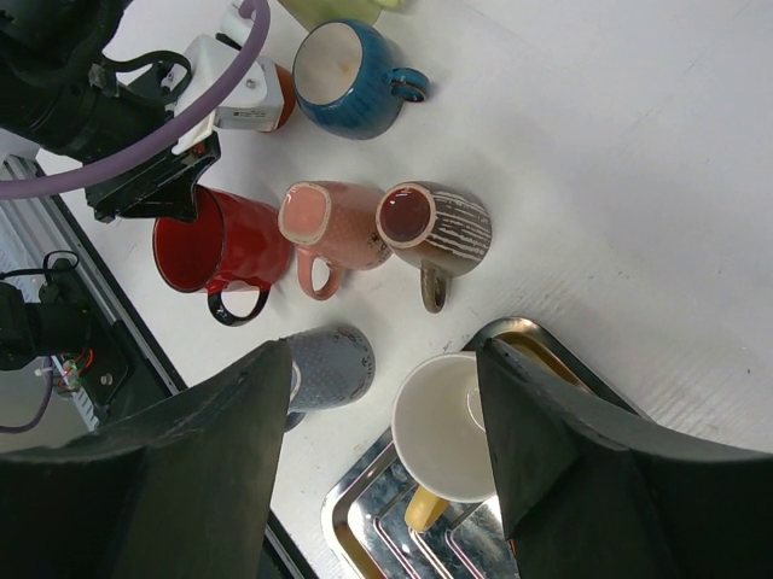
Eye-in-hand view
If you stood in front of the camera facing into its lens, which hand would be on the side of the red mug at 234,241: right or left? right
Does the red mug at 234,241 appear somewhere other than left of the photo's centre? no
